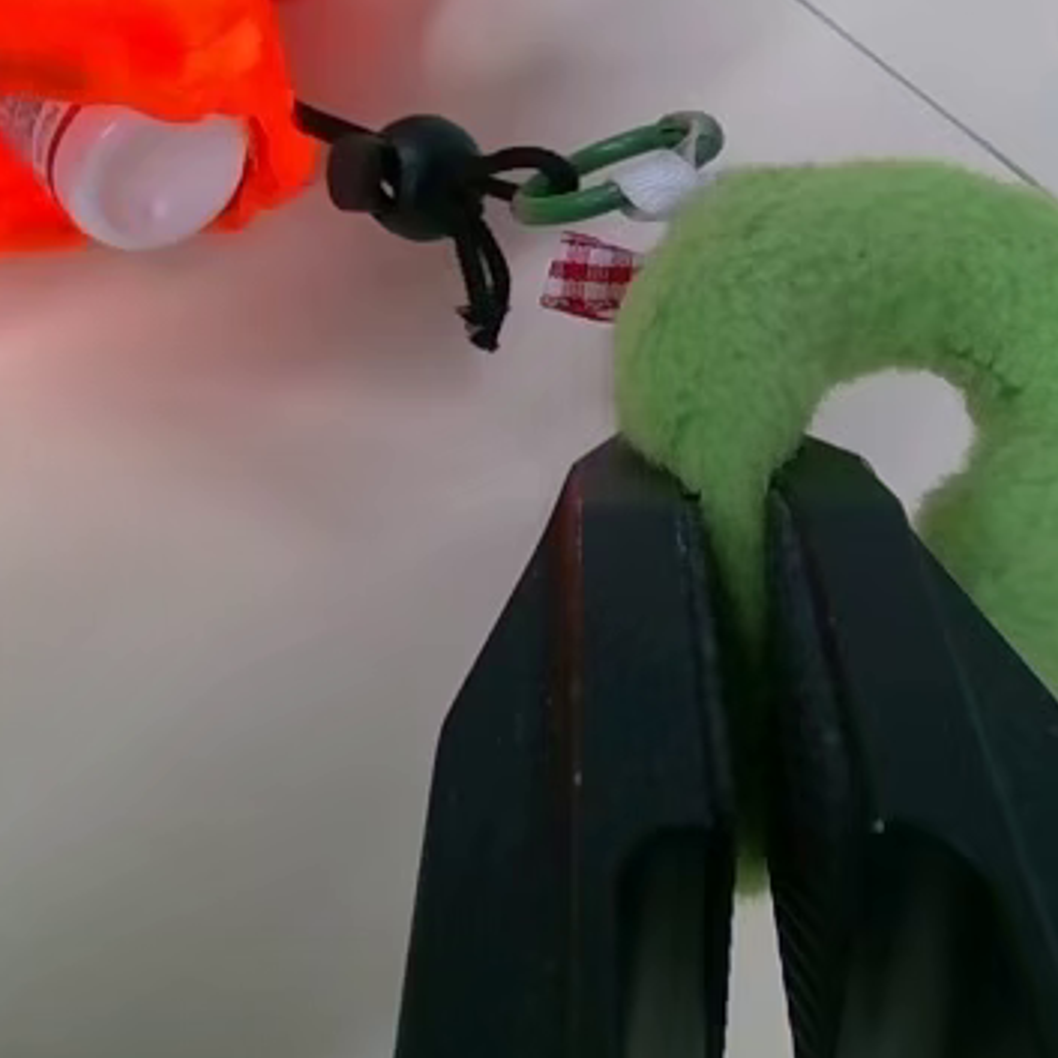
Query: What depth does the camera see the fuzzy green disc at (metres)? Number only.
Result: 0.092
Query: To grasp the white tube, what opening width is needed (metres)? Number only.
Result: 0.033
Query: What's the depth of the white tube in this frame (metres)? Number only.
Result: 0.195
